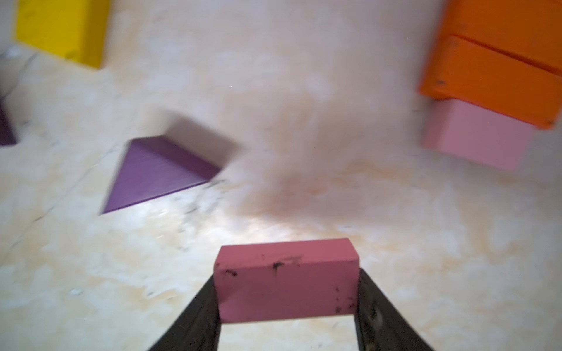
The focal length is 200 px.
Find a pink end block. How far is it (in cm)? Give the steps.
Location: (295, 279)
Edge pixels: (215, 285), (358, 276)
Size in the image = √((358 - 215)² + (285 - 276)²) = 143 px
True size ≈ 6.2 cm
Depth = focal length × true size / size in the image = 200 × 6.2 / 143 = 8.7 cm
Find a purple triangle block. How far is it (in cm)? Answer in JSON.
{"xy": [161, 170], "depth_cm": 10.1}
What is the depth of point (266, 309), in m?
0.09
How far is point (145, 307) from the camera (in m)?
0.14
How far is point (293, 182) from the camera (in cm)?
13.7
